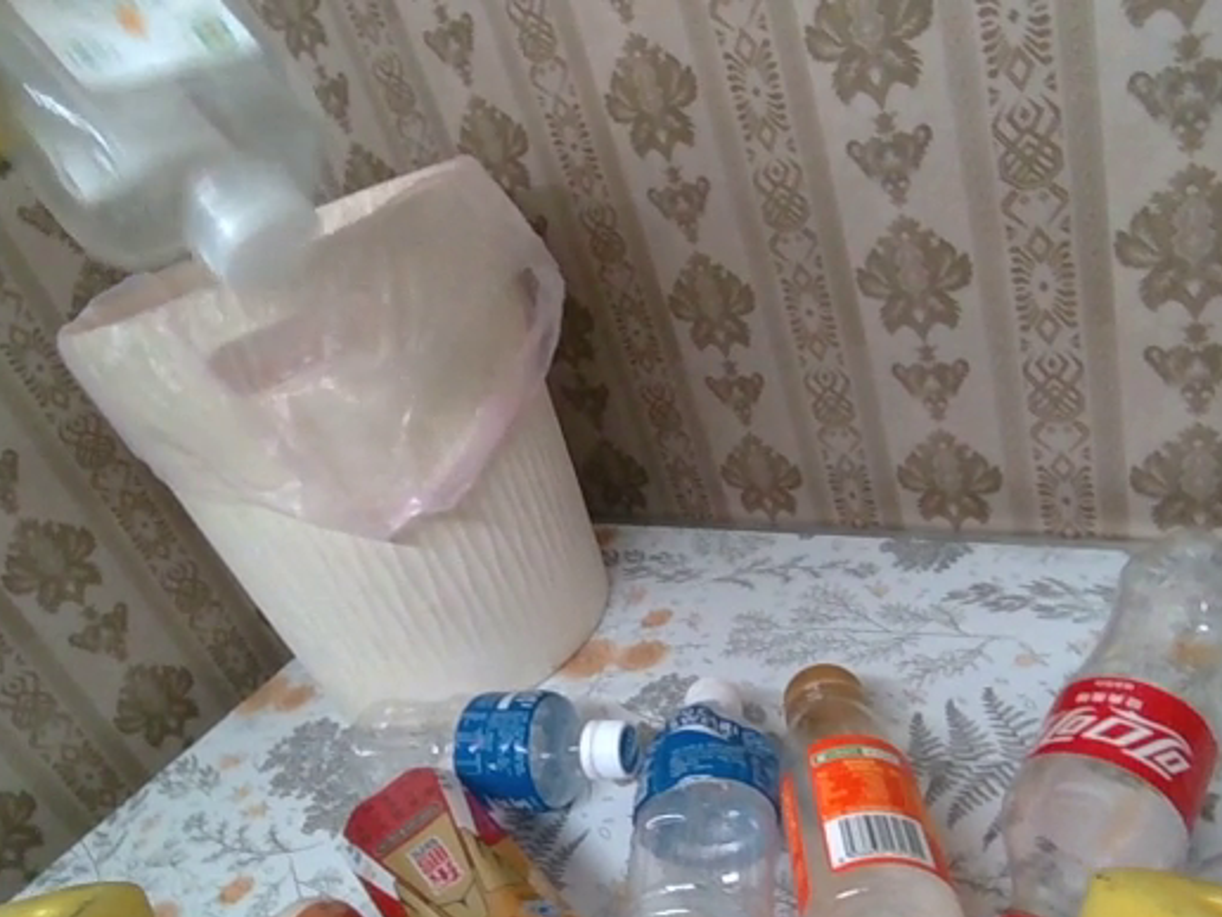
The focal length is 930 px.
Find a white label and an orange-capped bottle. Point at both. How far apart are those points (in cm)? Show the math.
White label: at (112, 46), depth ≈ 28.6 cm
Orange-capped bottle: at (879, 911), depth ≈ 33.0 cm
Difference in the image plane ≈ 38.2 cm
Depth difference = 33.0 − 28.6 = 4.4 cm
Total distance = √(difference in the image plane² + depth difference²) = √(38.2² + 4.4²) = 38.5 cm
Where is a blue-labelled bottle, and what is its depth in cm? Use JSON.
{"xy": [706, 842], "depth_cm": 37.6}
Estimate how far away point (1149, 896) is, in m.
0.083
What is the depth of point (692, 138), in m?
0.565
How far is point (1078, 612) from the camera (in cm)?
48.9
